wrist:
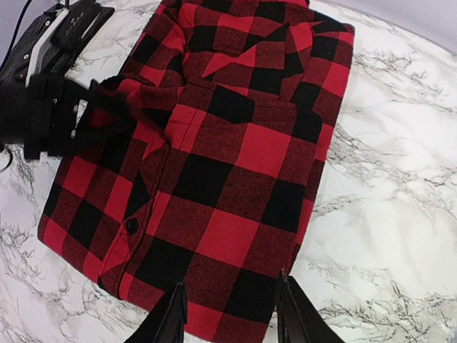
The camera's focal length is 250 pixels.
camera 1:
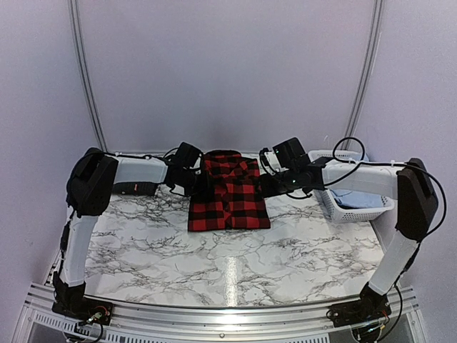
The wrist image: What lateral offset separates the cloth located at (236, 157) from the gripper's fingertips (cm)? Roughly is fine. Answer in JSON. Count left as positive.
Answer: {"left_cm": -1}
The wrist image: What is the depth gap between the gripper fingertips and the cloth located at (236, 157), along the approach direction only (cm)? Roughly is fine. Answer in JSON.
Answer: {"value_cm": 13}
